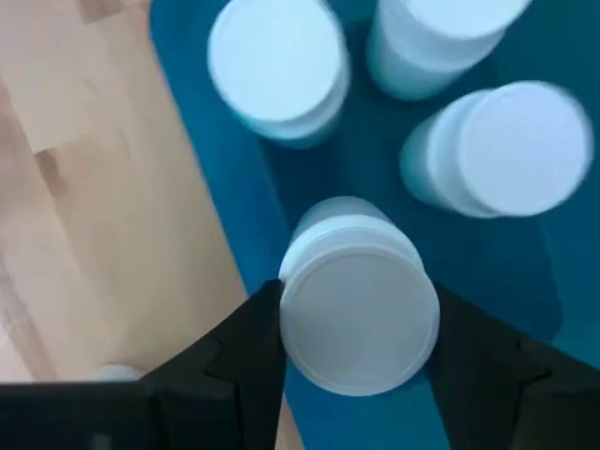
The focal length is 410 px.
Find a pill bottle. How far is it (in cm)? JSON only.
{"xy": [359, 314], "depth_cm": 9.5}
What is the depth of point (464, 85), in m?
0.18
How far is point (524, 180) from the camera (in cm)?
11.1
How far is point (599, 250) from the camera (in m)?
0.18
